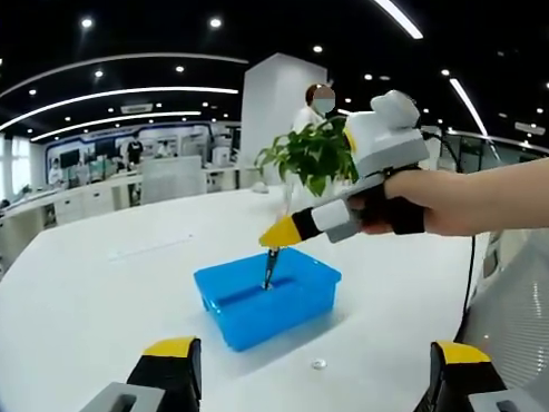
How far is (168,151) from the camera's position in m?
4.742

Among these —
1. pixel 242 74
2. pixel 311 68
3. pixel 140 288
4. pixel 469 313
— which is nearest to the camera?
pixel 469 313

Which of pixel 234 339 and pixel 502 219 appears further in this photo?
pixel 234 339

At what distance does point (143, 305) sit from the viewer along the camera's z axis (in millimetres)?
301

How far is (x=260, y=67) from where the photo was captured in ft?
10.686

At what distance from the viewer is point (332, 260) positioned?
17.71 inches

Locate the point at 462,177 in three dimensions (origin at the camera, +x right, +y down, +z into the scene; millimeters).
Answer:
(153, -28, 148)

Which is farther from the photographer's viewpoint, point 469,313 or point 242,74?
point 242,74

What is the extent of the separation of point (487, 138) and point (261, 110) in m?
4.756

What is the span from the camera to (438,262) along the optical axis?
40.5cm

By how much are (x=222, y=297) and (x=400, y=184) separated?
10.88 inches

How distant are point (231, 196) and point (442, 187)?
1.021m

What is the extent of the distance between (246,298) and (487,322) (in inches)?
13.43

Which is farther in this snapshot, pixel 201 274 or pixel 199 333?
pixel 201 274

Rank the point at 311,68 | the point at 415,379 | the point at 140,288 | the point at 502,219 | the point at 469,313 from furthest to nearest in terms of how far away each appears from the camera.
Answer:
the point at 311,68, the point at 140,288, the point at 469,313, the point at 415,379, the point at 502,219

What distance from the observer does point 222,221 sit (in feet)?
2.376

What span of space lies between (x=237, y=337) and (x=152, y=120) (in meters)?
5.506

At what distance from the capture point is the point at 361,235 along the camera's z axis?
0.581 m

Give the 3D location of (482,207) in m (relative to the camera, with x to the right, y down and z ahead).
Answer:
(0.163, -0.003, 0.133)

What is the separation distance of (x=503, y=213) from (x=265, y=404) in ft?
0.874

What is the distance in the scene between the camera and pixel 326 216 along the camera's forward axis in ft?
0.648

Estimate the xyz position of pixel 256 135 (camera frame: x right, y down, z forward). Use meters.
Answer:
(-0.288, -1.049, 3.394)

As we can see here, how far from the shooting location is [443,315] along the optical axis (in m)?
0.244
